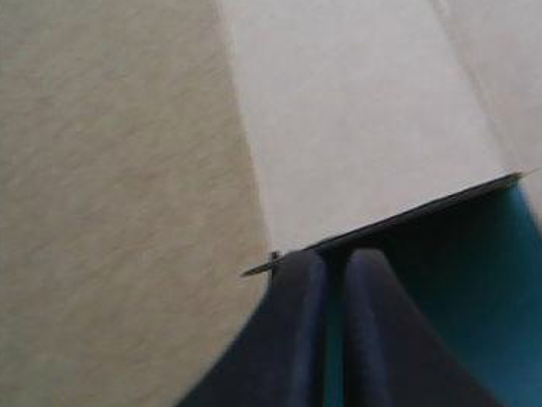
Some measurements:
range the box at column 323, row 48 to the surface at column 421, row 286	124 mm
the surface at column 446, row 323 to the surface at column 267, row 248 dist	81 mm
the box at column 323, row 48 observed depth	349 mm
